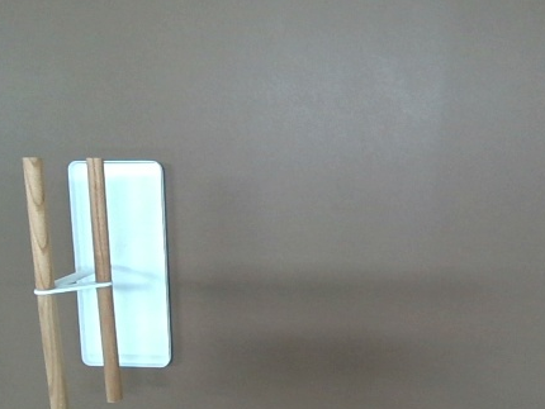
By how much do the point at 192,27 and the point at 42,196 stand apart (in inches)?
9.37

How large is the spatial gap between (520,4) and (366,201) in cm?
25.7

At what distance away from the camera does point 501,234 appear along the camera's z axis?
20.30 inches

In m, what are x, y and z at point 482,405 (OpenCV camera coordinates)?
(0.243, 0.234, 0.531)

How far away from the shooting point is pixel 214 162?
55.8 cm

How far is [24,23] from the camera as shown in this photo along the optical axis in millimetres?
579

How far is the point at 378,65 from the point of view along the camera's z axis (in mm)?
524

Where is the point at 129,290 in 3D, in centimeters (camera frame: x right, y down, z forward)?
(-16.3, 10.0, 57.6)

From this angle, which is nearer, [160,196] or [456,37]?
[456,37]

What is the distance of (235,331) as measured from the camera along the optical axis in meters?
0.568

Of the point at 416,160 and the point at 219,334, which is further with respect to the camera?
the point at 219,334

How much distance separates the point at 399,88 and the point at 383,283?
21.3 centimetres

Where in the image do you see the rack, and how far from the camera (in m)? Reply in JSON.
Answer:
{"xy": [103, 274], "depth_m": 0.476}

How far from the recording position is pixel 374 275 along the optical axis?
1.771 ft

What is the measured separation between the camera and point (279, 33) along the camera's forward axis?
0.538 meters

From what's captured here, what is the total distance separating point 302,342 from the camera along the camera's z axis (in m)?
0.557

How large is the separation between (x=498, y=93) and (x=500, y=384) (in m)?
0.326
